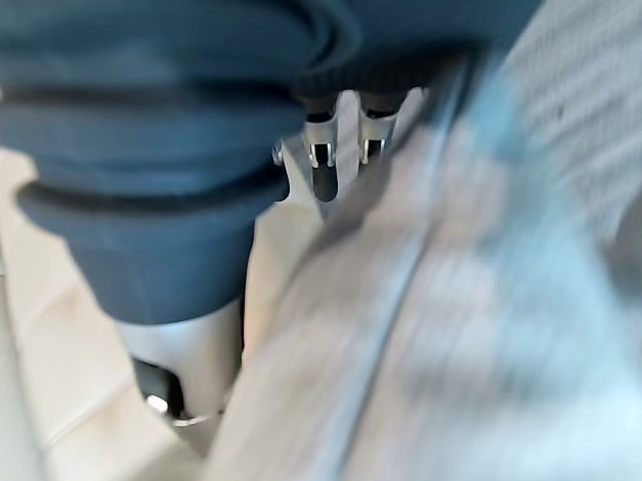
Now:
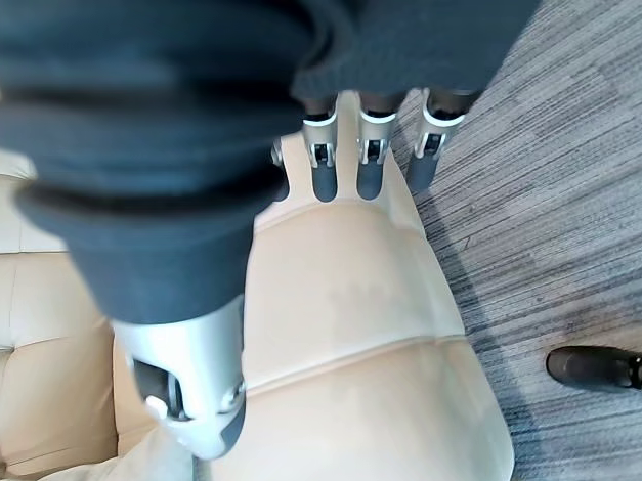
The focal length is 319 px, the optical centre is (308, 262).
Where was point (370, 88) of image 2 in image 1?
on the gripper
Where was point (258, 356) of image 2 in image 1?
[127, 360]
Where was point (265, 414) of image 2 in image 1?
[136, 414]
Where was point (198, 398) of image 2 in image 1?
on the gripper
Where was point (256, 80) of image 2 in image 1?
on the gripper
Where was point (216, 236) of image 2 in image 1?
on the gripper
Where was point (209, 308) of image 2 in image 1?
on the gripper
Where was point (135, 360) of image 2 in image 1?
on the gripper
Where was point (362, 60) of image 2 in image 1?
on the gripper
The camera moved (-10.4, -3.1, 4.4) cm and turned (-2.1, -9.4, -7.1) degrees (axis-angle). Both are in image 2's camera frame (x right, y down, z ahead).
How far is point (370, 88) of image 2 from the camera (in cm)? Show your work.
Same point in image 1: it moves with the camera, so can't triangulate
Depth by eye ≈ 6.7 cm
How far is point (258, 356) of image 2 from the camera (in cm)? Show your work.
Same point in image 1: (127, 360)
Lens distortion: small
With the camera's turn undone = (127, 360) rotated by (2.1, 9.4, 7.1) degrees = (183, 322)
Parallax in x = 183 - 258 = -75 px
Pixels from centre = 183 - 308 = -125 px
Depth = (focal length * move right - pixels from centre * move ahead) / parallax = (319 * (-10.4) - (-125) * 4.4) / (-75) = (-3317.6 - (-550)) / (-75) = -2767.6 / (-75) = 36.9 cm
